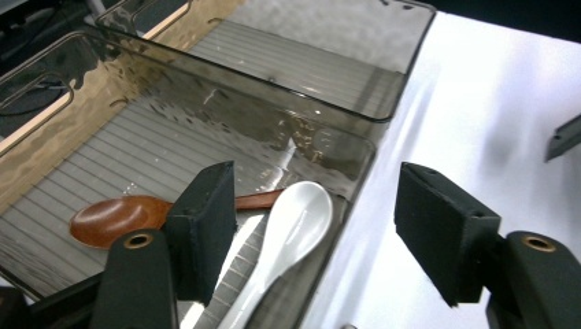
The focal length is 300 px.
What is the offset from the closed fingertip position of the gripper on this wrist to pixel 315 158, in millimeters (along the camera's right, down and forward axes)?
(10, -12, 117)

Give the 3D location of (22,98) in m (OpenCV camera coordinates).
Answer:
(-0.206, -0.051, 0.227)

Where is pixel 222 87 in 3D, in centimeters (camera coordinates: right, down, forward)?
(-4.8, -5.5, 21.1)

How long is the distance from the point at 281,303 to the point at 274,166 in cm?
10.8

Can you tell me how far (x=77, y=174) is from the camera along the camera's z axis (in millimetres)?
253

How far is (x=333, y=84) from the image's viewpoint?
31.4cm

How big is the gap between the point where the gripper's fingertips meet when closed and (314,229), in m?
0.106

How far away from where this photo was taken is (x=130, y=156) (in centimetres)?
26.2

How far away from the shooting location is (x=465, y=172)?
254 mm

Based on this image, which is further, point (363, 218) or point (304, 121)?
point (363, 218)

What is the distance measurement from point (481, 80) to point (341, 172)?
0.702 feet

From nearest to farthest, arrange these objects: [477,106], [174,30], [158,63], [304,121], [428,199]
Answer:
[428,199] < [304,121] < [158,63] < [477,106] < [174,30]

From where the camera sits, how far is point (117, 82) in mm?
285

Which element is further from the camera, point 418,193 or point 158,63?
point 158,63

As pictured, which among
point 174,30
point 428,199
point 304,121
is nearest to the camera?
point 428,199

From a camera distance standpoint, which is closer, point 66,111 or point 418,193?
point 418,193

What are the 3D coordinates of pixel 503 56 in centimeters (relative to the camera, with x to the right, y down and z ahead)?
(24.3, -12.3, 33.7)

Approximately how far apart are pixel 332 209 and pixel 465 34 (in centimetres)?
30.0

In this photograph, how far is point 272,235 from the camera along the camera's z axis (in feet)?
0.690

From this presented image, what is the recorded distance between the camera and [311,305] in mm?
196

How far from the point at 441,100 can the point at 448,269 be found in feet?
0.879

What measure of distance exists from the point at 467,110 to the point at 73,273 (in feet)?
1.193

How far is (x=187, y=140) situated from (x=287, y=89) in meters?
0.121

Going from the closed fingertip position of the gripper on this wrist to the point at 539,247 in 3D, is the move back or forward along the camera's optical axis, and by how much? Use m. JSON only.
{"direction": "back", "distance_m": 0.050}

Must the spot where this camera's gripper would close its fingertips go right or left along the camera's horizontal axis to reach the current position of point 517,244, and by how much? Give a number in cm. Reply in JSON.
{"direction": "right", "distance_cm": 4.0}

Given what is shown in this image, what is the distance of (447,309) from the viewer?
19.7cm

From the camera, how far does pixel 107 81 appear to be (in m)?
0.278
